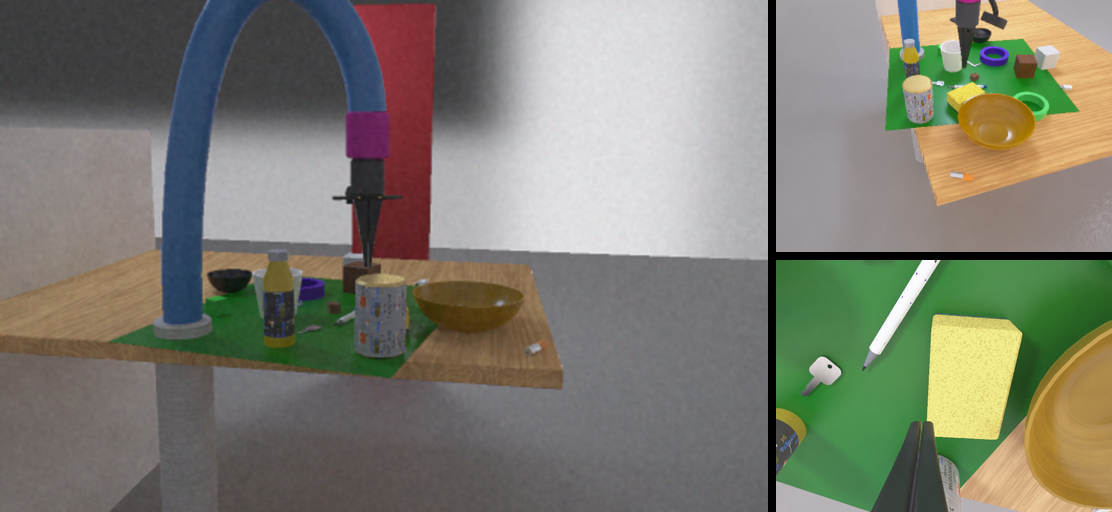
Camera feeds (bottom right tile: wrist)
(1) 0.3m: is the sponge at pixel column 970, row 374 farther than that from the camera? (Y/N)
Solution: N
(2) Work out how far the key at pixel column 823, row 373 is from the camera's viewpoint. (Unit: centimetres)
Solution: 21.4cm
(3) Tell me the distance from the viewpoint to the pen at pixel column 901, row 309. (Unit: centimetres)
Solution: 18.2cm
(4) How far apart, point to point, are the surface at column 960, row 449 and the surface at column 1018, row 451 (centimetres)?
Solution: 6.4cm
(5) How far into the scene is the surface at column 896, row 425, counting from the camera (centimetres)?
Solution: 24.7cm
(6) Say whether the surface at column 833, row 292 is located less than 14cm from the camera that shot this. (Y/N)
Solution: N
